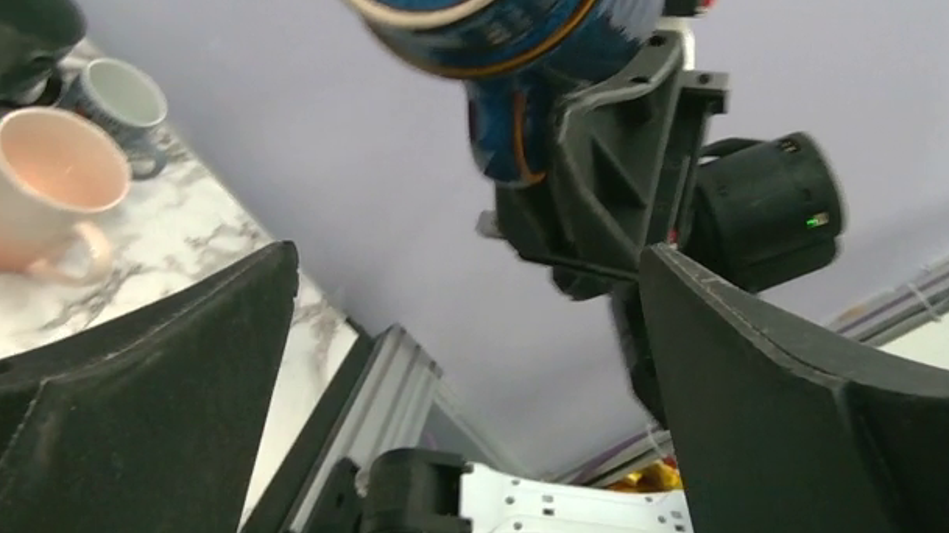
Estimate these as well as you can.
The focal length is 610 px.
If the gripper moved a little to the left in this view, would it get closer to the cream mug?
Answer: yes
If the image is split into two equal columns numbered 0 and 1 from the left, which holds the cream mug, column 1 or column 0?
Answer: column 0
